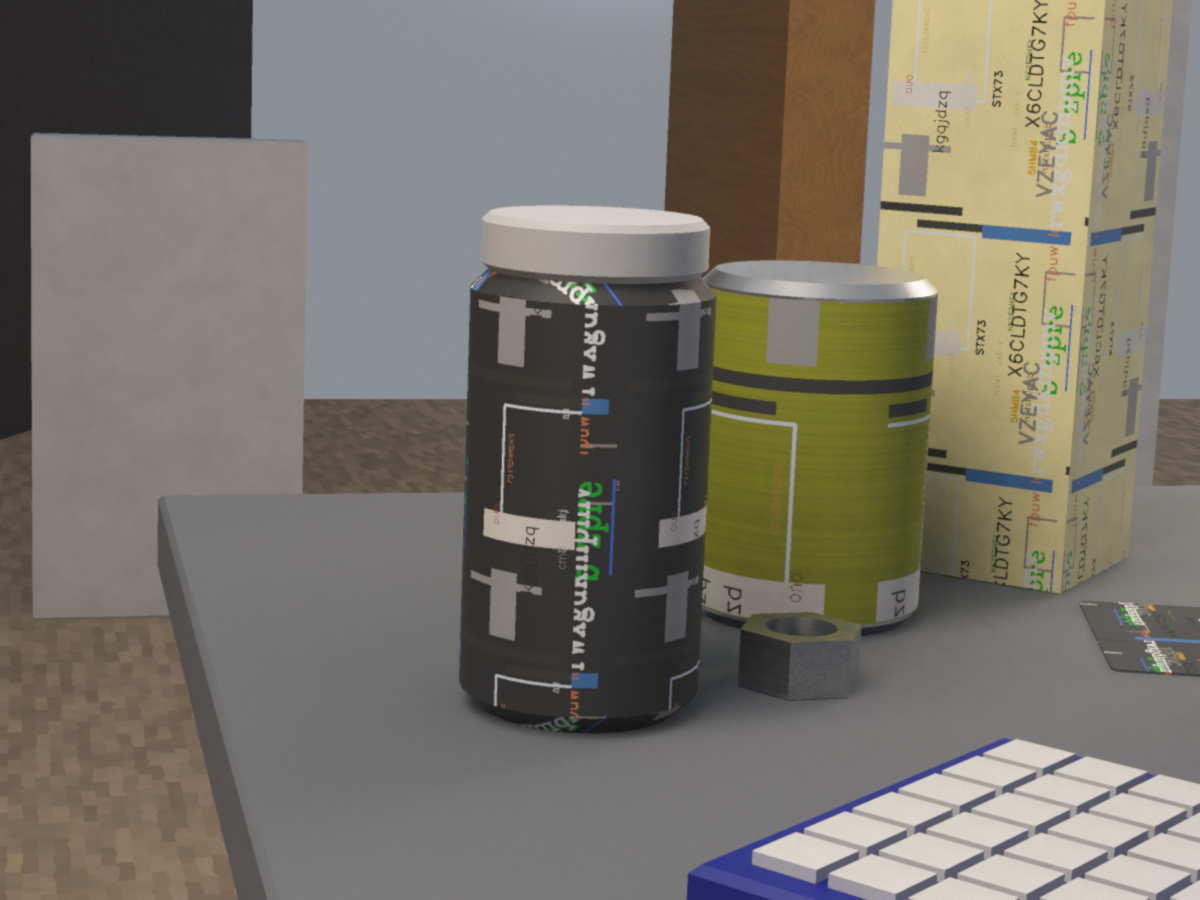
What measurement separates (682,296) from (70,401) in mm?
2657

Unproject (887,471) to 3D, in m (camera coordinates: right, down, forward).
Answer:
(0.088, 0.007, 0.730)

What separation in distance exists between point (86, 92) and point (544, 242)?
168.31 inches

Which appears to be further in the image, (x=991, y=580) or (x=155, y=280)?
(x=155, y=280)

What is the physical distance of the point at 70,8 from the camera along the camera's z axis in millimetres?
4619

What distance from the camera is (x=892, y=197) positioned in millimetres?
817

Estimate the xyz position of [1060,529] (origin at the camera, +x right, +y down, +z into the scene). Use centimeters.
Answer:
(15.5, 2.7, 80.2)

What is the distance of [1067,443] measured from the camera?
0.796 m

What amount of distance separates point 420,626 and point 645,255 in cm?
17.6

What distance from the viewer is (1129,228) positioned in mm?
819

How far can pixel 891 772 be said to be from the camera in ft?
1.995

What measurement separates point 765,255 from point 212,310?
0.984 meters

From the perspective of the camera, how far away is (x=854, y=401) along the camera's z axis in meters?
0.721

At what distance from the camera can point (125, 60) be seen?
486.4cm

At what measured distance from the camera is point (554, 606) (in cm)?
61.9

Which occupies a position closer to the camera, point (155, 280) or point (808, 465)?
point (808, 465)

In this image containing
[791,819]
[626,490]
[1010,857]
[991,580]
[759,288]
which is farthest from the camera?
[991,580]

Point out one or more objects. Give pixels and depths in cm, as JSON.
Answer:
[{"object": "jar", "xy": [586, 466], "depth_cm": 61.2}, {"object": "nut", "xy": [799, 656], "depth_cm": 66.6}]
